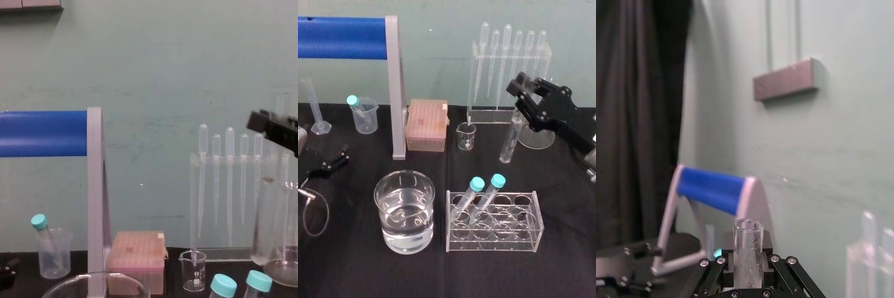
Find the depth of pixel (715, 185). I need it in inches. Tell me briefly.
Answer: Depth: 19.9 inches.
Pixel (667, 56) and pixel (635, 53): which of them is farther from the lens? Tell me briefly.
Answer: Pixel (667, 56) lies farther out.
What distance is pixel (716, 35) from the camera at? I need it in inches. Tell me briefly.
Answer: The depth is 46.3 inches.
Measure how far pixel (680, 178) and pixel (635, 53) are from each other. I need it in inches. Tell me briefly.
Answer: It comes to 27.0 inches.
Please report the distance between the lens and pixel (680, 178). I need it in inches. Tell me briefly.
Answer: Close to 24.8 inches.
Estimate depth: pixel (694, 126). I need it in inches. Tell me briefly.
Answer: Roughly 54.6 inches from the viewpoint.
